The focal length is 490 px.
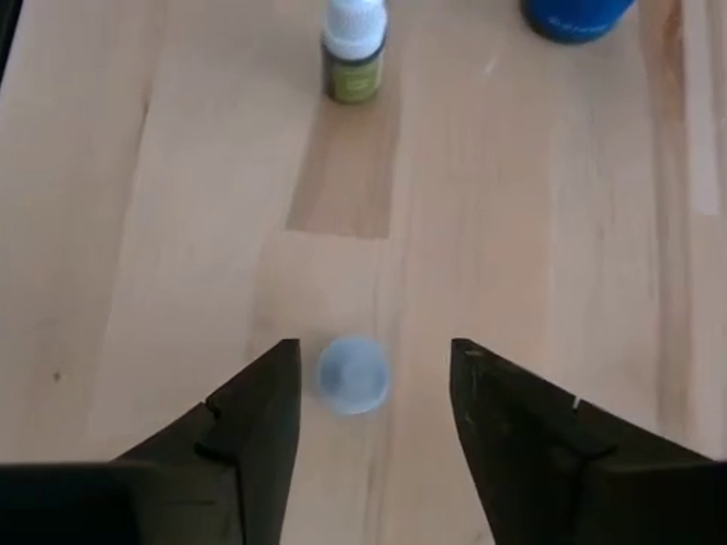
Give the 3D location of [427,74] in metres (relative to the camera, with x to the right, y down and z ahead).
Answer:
(0.021, -0.066, 0.166)

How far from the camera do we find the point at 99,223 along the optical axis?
149 mm

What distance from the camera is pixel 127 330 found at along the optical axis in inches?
5.61

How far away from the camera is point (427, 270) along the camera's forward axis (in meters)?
0.152

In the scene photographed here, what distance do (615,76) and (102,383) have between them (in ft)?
0.628

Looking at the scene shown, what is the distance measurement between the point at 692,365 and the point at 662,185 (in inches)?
2.24

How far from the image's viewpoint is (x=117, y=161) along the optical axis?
15.4 centimetres

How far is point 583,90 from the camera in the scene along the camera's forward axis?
168 millimetres

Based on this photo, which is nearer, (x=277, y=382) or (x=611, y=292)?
(x=277, y=382)

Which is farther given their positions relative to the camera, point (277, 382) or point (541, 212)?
point (541, 212)

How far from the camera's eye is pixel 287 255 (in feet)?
0.493

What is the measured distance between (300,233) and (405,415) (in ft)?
0.205

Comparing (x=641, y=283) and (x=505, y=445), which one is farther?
(x=641, y=283)

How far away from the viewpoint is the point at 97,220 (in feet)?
0.489

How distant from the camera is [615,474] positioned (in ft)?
0.180

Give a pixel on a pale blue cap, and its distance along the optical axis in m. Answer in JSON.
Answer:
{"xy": [350, 376], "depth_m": 0.135}

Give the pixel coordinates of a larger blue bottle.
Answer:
[577,15]

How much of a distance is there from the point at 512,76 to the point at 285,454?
14.3cm

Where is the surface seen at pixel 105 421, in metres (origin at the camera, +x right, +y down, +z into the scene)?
(-0.075, 0.043, 0.137)
